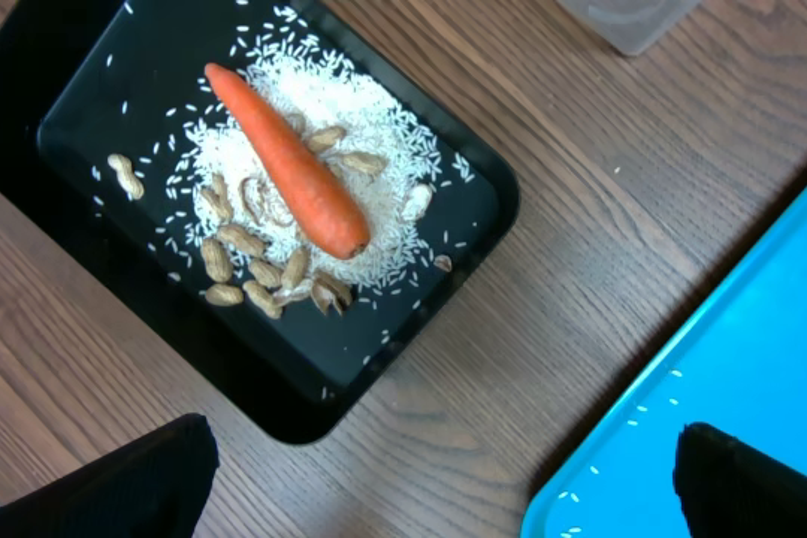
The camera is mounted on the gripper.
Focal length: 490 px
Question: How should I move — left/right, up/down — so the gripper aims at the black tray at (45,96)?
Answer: 23.5 centimeters to the left, then 4.0 centimeters up.

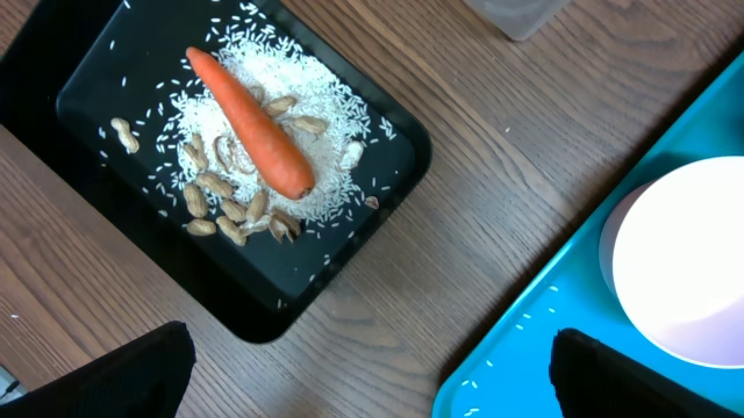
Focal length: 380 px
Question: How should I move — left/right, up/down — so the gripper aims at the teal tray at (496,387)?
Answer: 9.2 centimeters to the right, then 16.6 centimeters down.

